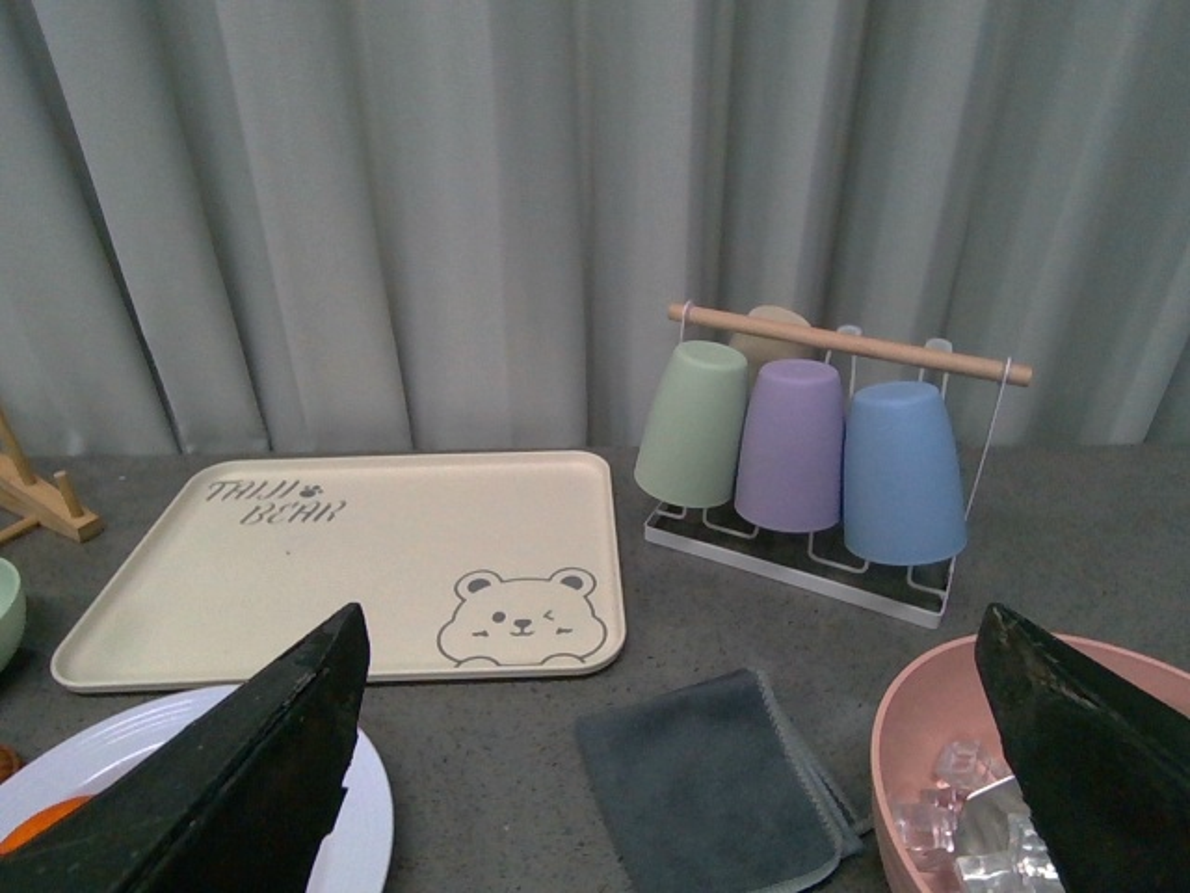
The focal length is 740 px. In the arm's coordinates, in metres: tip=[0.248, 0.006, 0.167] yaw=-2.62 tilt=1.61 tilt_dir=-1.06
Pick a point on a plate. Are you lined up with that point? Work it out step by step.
Plate: pixel (88, 761)
Going straight down, the gripper lands: below the picture
Gap right in the picture ~ -0.295 m
Gap up in the picture ~ 0.201 m
Picture right, in the arm's axes = (cos(yaw), sin(yaw)) = (cos(-2.62), sin(-2.62)) = (-0.867, -0.498)
Picture up, in the arm's axes = (-sin(yaw), cos(yaw)) = (0.498, -0.867)
Move = gap right * picture right + gap up * picture up = -0.295 * (-0.867, -0.498) + 0.201 * (0.498, -0.867) = (0.356, -0.027) m
Target = tip + move = (0.248, 0.006) + (0.356, -0.027) = (0.604, -0.021) m
Length of the move = sqrt(0.356**2 + (-0.027)**2) = 0.357 m
Lined up (within 0.02 m)? 0.357 >= 0.02, so no
